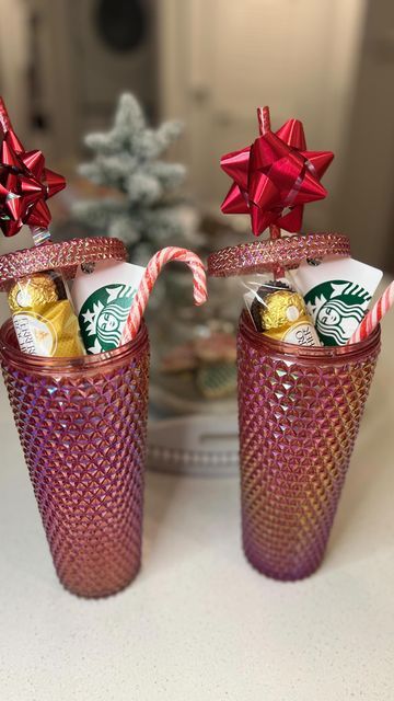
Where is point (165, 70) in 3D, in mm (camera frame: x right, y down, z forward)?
(-162, -1457, 3064)

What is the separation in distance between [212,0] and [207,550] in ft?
9.83

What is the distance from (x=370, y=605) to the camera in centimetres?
50

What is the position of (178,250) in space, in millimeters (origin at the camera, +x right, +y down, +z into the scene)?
(-13, -71, 415)

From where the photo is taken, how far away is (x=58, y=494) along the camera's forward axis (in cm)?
45

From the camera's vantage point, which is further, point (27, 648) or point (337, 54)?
point (337, 54)

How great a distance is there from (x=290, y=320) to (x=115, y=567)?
0.26 m

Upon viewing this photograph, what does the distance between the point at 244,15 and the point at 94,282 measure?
9.72 feet

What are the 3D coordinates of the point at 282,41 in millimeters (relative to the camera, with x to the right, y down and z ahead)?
(432, -1553, 2955)

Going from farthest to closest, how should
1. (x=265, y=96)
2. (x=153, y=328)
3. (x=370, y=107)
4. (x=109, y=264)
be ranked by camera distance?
(x=265, y=96)
(x=370, y=107)
(x=153, y=328)
(x=109, y=264)

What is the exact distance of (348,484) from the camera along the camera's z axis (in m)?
0.63

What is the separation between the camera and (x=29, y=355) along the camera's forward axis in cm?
40

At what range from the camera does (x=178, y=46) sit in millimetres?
3016

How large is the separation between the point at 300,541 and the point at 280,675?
104 millimetres

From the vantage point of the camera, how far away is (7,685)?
0.43 m

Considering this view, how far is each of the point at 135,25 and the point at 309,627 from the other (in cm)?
407

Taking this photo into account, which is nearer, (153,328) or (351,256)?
(351,256)

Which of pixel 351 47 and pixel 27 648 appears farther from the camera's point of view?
pixel 351 47

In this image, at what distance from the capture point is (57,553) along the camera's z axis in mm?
489

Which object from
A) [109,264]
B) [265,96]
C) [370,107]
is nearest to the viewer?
[109,264]

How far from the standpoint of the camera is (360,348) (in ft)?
1.36

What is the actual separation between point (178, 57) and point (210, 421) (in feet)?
9.46

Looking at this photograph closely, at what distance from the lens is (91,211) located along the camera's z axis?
2.68 ft
